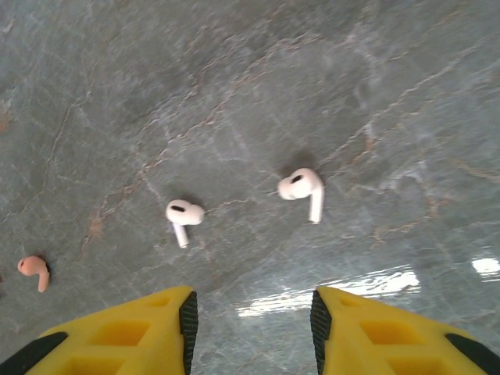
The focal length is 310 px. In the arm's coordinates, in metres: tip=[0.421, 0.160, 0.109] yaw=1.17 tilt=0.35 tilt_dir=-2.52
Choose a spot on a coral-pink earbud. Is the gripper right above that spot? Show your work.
Coral-pink earbud: pixel (33, 268)
Going straight down, the gripper lands at: (300, 205)
Offset right in the picture ≈ -0.205 m
Offset up in the picture ≈ -0.068 m
Picture right, in the arm's axes = (cos(yaw), sin(yaw)) = (cos(1.17), sin(1.17)) = (0.390, 0.921)
Picture up, in the arm's axes = (-sin(yaw), cos(yaw)) = (-0.921, 0.390)
Move = offset right · picture right + offset up · picture up = -0.205 · (0.390, 0.921) + (-0.068) · (-0.921, 0.390) = (-0.017, -0.215) m
New position = tip + move = (0.421, 0.160) + (-0.017, -0.215) = (0.404, -0.055) m
Length of the move = √((-0.017)² + (-0.215)²) = 0.216 m
Lined up (within 0.02 m)? 0.216 ≥ 0.02, so no
